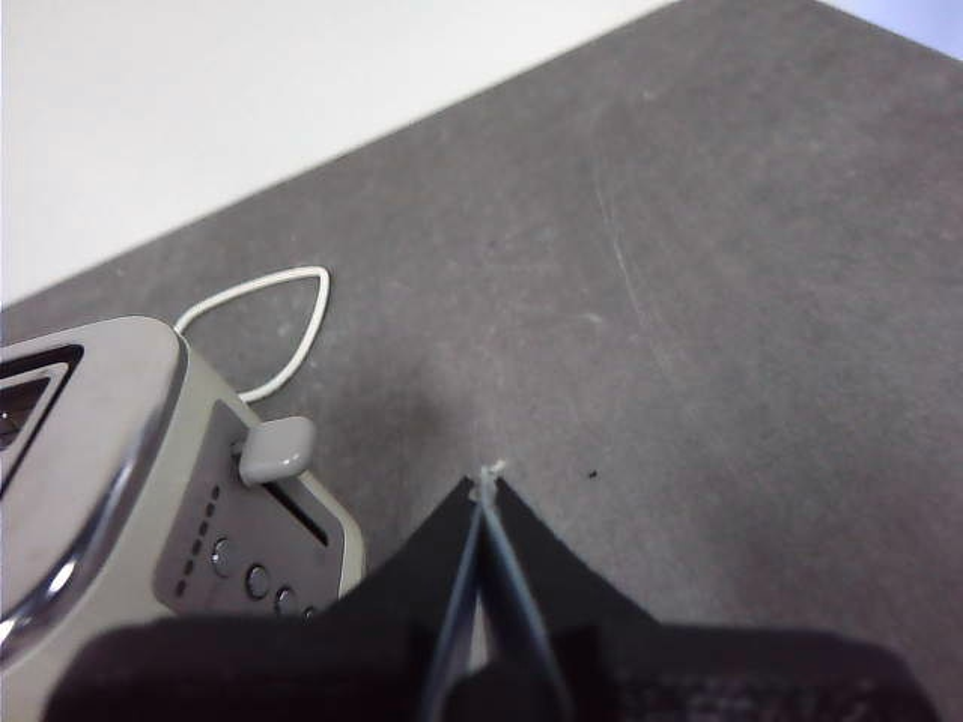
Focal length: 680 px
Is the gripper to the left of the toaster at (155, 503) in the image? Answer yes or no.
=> No.
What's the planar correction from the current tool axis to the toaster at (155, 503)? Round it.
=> The sideways and vertical offset from the gripper's axis to the toaster at (155, 503) is 0.11 meters to the left and 0.06 meters down.
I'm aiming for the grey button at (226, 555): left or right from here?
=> Horizontally, the grey button at (226, 555) is offset from the gripper to the left.
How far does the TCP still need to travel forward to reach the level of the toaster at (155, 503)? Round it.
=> The forward offset of the toaster at (155, 503) from the gripper's fingertips along the approach axis is 0.08 meters.
